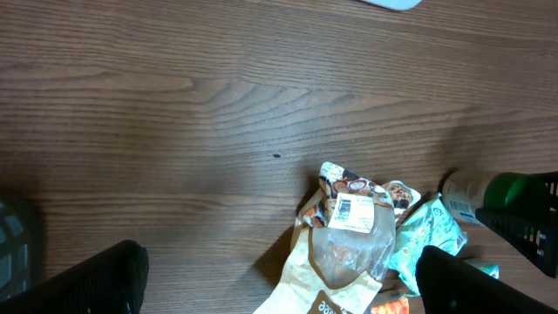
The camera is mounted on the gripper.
remaining TCP advance to the white label at [353, 213]: 16.5 centimeters
fingers to the green-lidded jar at [510, 192] forward along the gripper's axis: 18.1 centimeters
the green-lidded jar at [510, 192] left/right from fingers: Right 24.5 centimeters
side shift to align with the white label at [353, 213]: Right 7.5 centimeters
